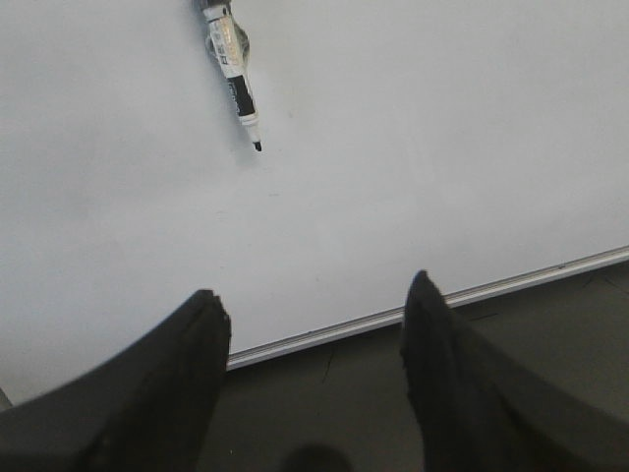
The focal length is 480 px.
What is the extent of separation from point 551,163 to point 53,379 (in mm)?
504

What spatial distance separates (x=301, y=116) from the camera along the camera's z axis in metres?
0.383

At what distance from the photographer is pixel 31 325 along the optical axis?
43.0cm

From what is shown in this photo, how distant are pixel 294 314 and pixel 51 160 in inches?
9.77

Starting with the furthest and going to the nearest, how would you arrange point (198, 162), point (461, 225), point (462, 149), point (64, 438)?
point (461, 225)
point (462, 149)
point (198, 162)
point (64, 438)

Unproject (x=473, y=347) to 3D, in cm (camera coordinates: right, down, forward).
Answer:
(2.9, 2.4, 8.8)

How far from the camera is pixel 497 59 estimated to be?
387 millimetres

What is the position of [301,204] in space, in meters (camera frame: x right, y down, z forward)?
(-0.012, -0.009, 0.416)

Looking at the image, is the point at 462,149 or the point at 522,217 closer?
the point at 462,149

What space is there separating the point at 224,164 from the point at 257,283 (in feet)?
0.395

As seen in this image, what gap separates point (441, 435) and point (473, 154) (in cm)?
36.1

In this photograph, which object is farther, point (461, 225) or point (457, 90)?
point (461, 225)

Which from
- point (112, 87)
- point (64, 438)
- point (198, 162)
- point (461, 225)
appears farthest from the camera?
point (461, 225)

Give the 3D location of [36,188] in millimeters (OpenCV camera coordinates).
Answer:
(-215, -20, 376)

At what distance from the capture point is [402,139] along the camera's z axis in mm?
404

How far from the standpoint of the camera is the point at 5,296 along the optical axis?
1.355ft

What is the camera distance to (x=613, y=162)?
1.466 feet

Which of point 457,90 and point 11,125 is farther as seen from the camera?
point 457,90

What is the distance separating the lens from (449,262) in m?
0.470

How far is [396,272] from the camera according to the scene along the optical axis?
46.6 centimetres

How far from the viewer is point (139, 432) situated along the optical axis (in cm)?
7.2

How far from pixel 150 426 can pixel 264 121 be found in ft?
1.056
